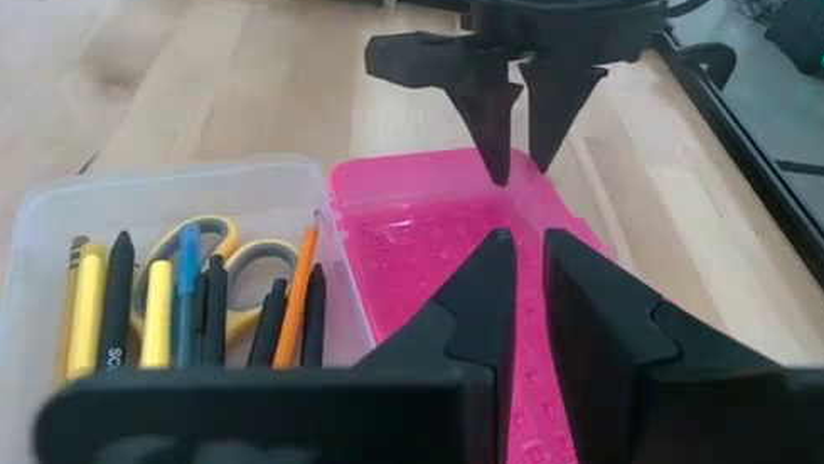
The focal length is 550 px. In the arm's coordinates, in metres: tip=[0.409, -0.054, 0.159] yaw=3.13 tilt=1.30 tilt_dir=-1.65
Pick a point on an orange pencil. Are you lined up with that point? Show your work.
Orange pencil: at (294, 311)
Spot straight below the gripper: below the picture
Gap right in the picture: about -0.064 m
Gap up in the picture: about 0.087 m
Picture right, in the arm's axes = (cos(yaw), sin(yaw)) = (cos(3.13), sin(3.13)) = (-1.000, 0.012)
Picture up, in the arm's axes = (-sin(yaw), cos(yaw)) = (-0.012, -1.000)
Move = gap right * picture right + gap up * picture up = -0.064 * (-1.000, 0.012) + 0.087 * (-0.012, -1.000) = (0.063, -0.088) m
Goal = tip + move = (0.409, -0.054) + (0.063, -0.088) = (0.472, -0.142) m
Length of the move = sqrt(0.063^2 + (-0.088)^2) = 0.108 m
Lined up (within 0.02 m)? 0.108 >= 0.02, so no
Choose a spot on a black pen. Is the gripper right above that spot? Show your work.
Black pen: at (122, 255)
Spot straight below the gripper: below the picture
Gap right in the picture: about -0.147 m
Gap up in the picture: about 0.102 m
Picture right, in the arm's axes = (cos(yaw), sin(yaw)) = (cos(3.13), sin(3.13)) = (-1.000, 0.012)
Picture up, in the arm's axes = (-sin(yaw), cos(yaw)) = (-0.012, -1.000)
Move = gap right * picture right + gap up * picture up = -0.147 * (-1.000, 0.012) + 0.102 * (-0.012, -1.000) = (0.146, -0.104) m
Goal = tip + move = (0.409, -0.054) + (0.146, -0.104) = (0.555, -0.158) m
Length of the move = sqrt(0.146^2 + (-0.104)^2) = 0.179 m
Lined up (within 0.02 m)? 0.179 >= 0.02, so no
